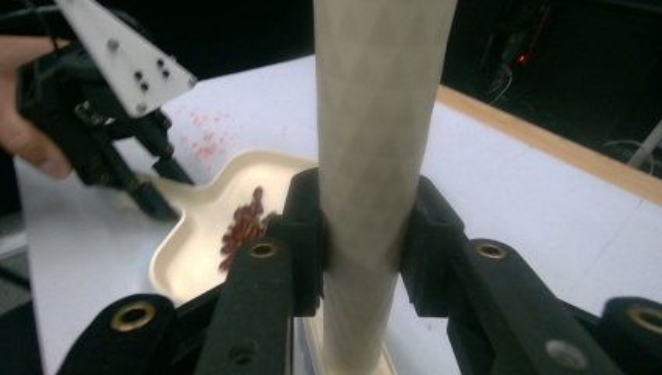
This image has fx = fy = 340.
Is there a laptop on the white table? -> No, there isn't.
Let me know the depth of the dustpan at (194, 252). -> About 26.7 cm
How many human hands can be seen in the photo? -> One human hand can be seen.
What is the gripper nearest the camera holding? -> It is holding a pale, upright cylinder with a diamond-patterned surface.
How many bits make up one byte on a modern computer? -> Eight bits
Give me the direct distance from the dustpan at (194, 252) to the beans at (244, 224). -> About 4.5 cm
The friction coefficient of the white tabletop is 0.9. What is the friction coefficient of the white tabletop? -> The tabletop's friction coefficient is 0.9.
